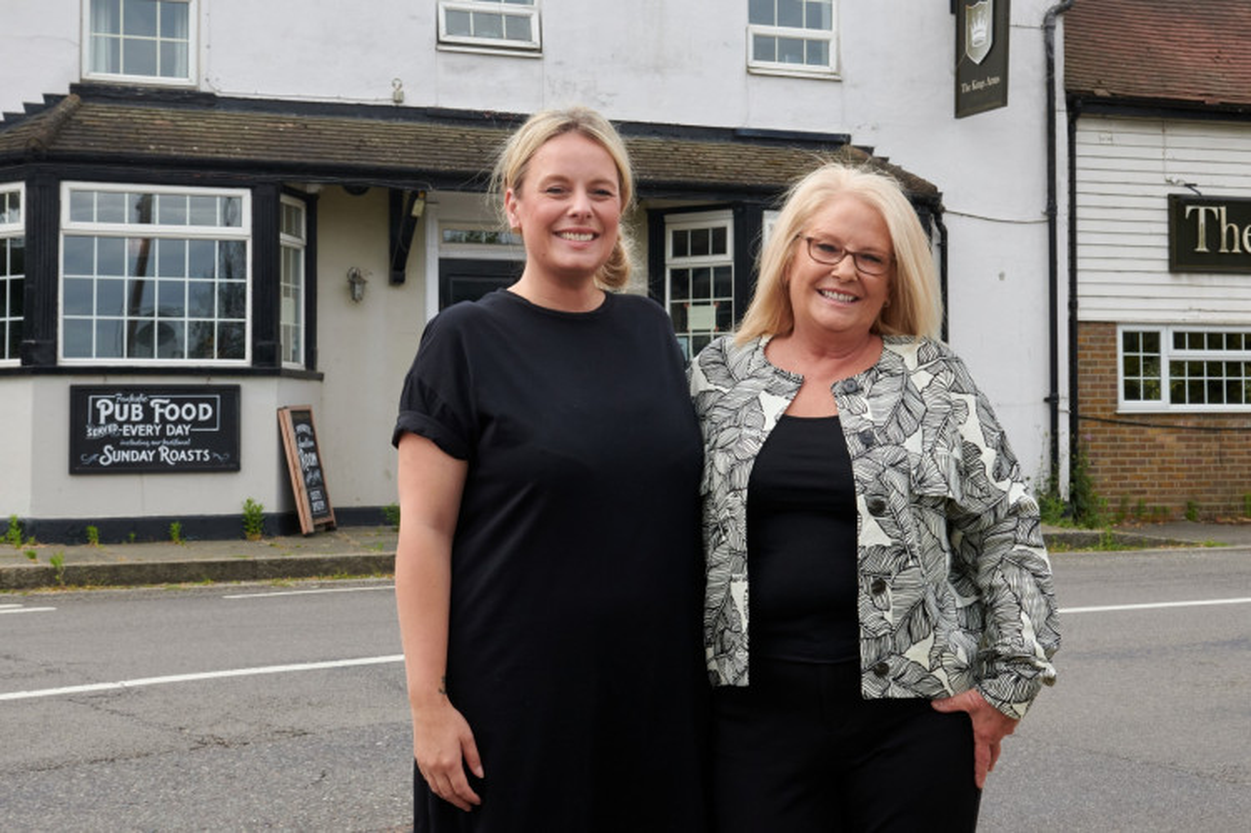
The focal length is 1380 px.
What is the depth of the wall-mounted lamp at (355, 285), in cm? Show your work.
Opposite edges: (353, 266), (360, 302)
Real size ≈ 37.1 cm
Size in the image = √((360 − 353)² + (302 − 266)²) = 37 px
Depth = focal length × real size / size in the image = 1380 × 37.1 / 37 = 1383.7 cm
